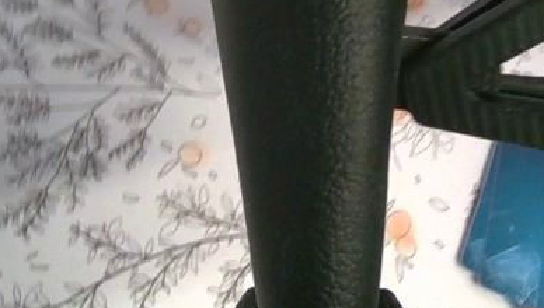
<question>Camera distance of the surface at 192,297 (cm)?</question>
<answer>22.4</answer>
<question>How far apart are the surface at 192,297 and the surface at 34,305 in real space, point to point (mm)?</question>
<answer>52</answer>
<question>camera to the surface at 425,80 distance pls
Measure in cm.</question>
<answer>13.9</answer>
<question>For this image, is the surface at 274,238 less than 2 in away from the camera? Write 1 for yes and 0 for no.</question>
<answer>0</answer>
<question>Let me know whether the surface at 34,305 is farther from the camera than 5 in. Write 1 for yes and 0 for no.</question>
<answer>1</answer>
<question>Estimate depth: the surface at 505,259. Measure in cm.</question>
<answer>27.1</answer>
